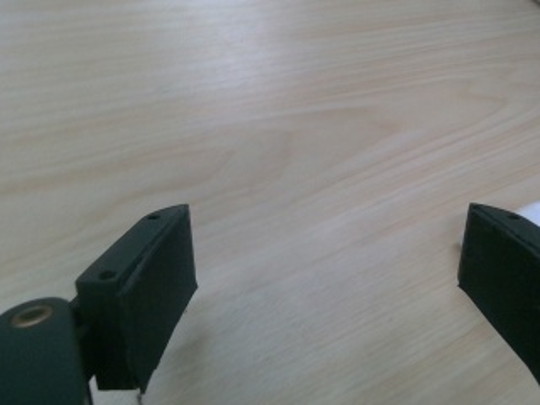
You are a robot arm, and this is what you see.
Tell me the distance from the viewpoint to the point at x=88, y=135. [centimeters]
16.4 centimeters
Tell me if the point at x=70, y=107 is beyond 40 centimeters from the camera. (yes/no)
no
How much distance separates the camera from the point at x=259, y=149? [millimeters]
170 millimeters
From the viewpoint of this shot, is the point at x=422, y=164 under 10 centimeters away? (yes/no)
no
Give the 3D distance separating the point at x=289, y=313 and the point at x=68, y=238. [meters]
0.085 meters
